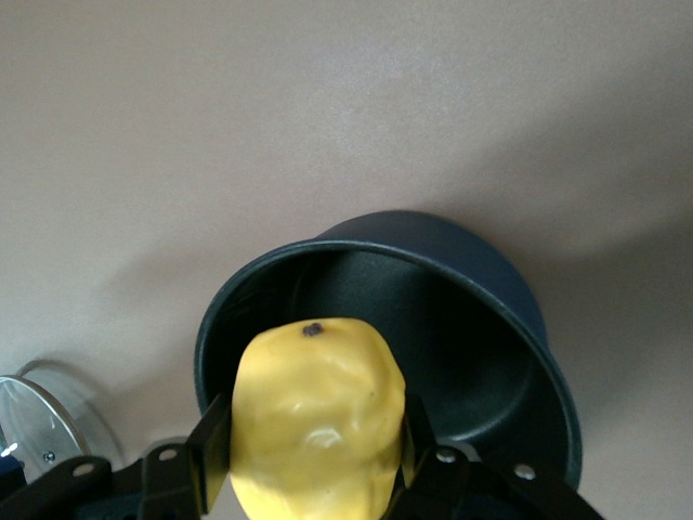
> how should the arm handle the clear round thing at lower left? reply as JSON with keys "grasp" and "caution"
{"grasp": "hold it gently by the rim or by a knob if it has one", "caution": "looks like glass, so use low force and don't knock or drop it"}
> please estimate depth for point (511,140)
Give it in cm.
20.0 centimeters
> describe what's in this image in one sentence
A black gripper holds a lumpy, shiny yellow object in front of a dark blue pot with a black interior on a plain beige surface, with part of a clear glass lid at the lower left.
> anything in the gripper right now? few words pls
A lumpy, shiny yellow object
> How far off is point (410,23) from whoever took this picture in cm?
20.0 centimeters
